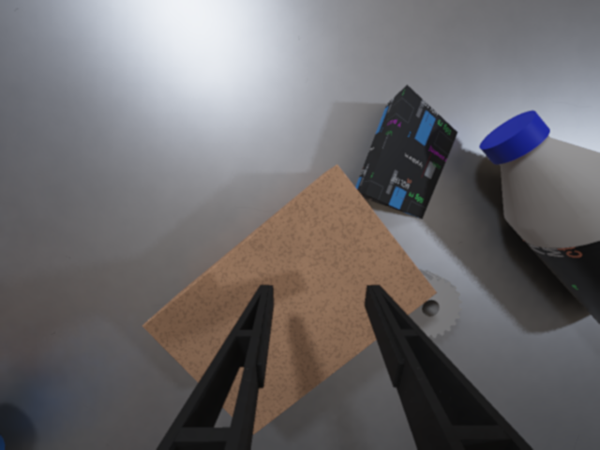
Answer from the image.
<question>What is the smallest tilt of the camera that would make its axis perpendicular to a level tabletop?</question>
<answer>About 7°</answer>
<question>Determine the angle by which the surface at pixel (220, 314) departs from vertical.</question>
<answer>About 90°</answer>
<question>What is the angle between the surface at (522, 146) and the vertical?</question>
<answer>About 56°</answer>
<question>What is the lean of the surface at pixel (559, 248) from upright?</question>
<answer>About 20°</answer>
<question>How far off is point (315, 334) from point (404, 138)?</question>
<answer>About 5.1 inches</answer>
